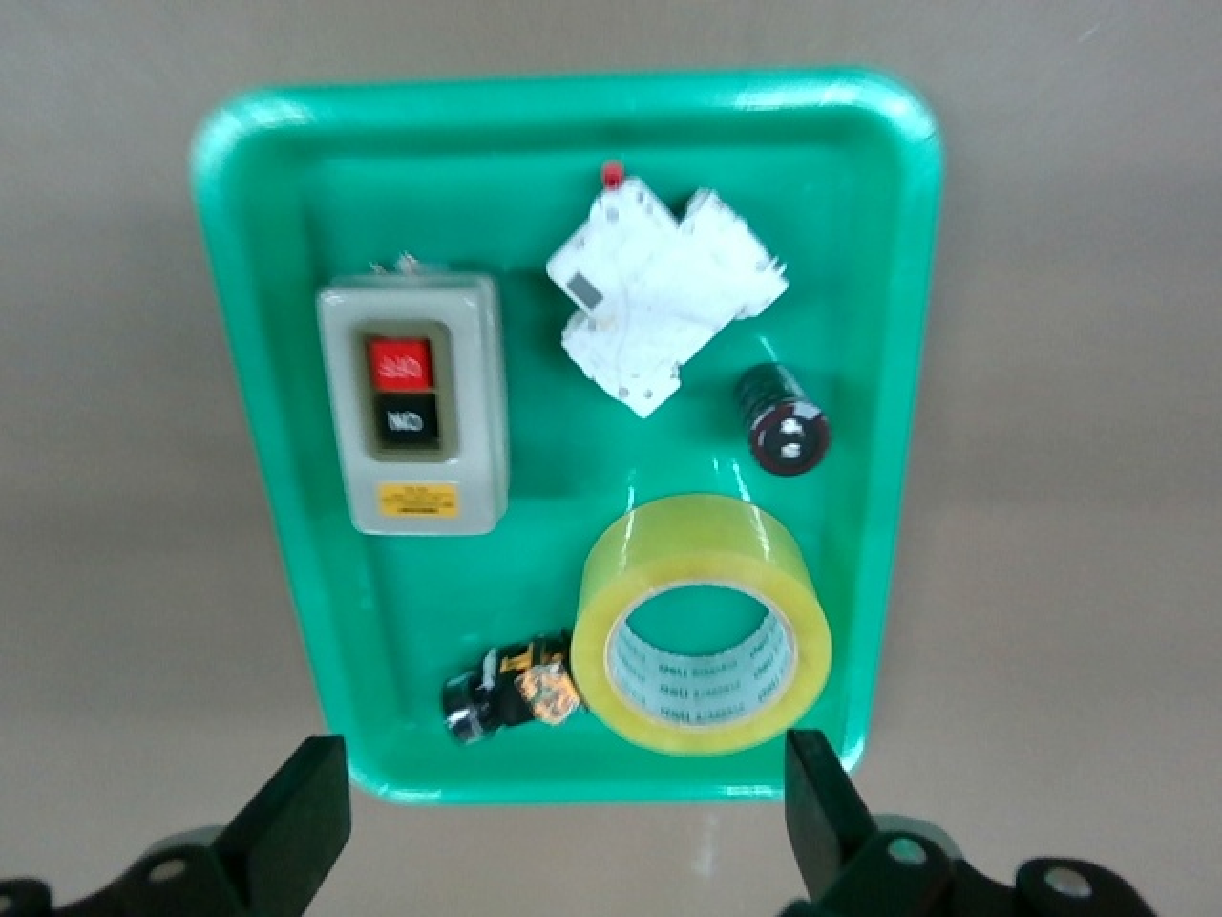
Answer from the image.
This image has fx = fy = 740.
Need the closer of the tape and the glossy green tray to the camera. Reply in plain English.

The glossy green tray is closer to the camera.

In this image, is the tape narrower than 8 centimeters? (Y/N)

N

